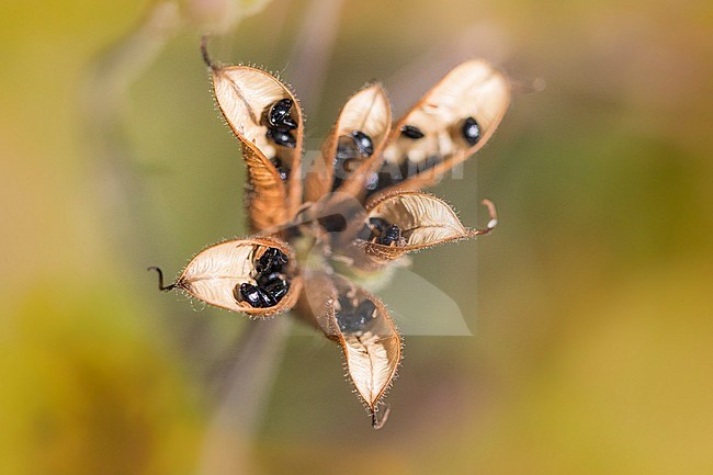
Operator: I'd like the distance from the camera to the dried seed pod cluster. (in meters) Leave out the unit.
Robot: 0.095
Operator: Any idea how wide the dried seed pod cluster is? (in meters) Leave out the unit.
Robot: 0.026
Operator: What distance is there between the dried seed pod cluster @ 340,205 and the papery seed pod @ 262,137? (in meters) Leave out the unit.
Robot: 0.008
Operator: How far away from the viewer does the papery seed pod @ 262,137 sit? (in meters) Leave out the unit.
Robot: 0.092
